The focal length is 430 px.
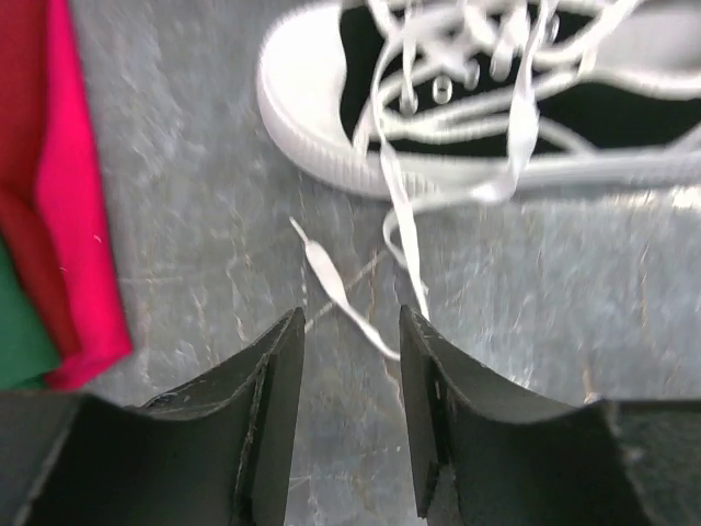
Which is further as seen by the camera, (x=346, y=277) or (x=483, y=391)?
(x=346, y=277)

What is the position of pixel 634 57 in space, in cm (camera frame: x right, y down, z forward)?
(12.5, -9.3, 19.0)

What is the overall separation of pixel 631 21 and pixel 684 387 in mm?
173

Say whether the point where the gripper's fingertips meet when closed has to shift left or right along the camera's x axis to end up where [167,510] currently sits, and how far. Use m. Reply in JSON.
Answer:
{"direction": "left", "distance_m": 0.022}

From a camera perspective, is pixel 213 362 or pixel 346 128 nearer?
pixel 346 128

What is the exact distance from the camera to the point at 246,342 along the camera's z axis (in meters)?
0.24

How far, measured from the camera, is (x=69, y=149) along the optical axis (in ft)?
0.84

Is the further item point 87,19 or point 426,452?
point 87,19

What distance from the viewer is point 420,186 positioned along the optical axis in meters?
0.21

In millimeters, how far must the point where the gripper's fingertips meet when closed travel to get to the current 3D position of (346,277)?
89

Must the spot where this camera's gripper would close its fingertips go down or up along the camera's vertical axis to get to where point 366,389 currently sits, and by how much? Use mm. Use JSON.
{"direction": "down", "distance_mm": 49}

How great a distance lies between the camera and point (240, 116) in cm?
25.4

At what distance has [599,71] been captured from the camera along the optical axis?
0.16 metres

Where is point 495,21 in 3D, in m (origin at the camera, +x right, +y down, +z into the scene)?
(0.055, -0.096, 0.169)

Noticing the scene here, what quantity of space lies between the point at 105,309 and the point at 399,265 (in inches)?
6.60

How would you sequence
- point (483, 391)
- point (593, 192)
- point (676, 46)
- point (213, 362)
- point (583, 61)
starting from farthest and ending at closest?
point (213, 362) → point (593, 192) → point (676, 46) → point (583, 61) → point (483, 391)

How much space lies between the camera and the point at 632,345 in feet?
0.70

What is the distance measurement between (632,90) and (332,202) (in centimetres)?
14.6

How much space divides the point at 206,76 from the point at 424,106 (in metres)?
0.15

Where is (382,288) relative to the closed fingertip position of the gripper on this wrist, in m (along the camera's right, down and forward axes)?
(0.016, -0.005, 0.084)

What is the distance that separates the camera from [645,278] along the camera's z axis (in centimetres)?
21.4

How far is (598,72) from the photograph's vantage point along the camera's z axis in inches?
6.36

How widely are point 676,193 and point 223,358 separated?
10.05 inches

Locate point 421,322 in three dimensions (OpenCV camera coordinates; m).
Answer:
(0.020, 0.018, 0.131)

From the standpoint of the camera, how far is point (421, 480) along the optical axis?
4.04 inches

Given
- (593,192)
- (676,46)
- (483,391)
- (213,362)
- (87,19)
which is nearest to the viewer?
(483,391)

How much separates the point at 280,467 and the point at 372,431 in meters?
0.13
